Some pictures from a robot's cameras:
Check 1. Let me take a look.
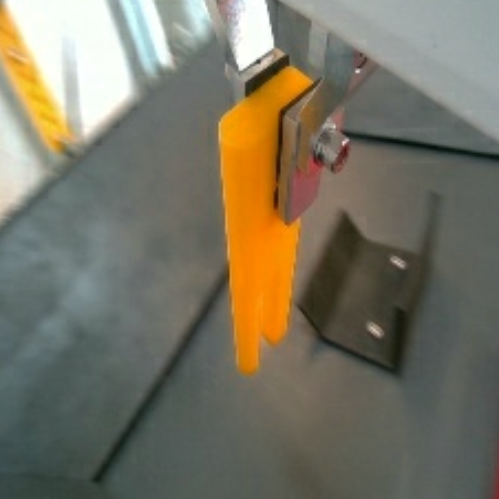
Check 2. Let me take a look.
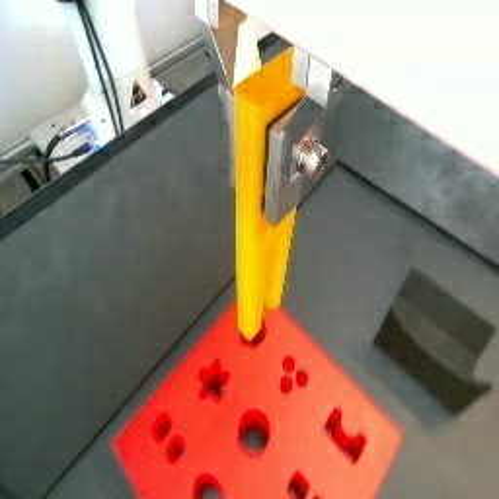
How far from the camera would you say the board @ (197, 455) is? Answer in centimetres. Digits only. 33.1
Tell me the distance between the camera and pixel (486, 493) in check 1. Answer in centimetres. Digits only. 25.5
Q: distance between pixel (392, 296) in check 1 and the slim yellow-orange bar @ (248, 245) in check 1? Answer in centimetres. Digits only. 26.8
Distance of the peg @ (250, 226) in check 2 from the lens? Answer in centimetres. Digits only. 15.5
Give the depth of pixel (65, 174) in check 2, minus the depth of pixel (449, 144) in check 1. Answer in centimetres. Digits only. -10.5
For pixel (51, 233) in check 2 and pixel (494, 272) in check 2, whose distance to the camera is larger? pixel (494, 272) in check 2
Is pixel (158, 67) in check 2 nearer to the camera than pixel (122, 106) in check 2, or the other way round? pixel (122, 106) in check 2
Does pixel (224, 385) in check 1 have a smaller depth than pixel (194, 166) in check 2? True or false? true
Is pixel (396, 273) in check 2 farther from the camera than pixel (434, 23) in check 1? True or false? true
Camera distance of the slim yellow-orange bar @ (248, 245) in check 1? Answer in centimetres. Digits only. 14.8
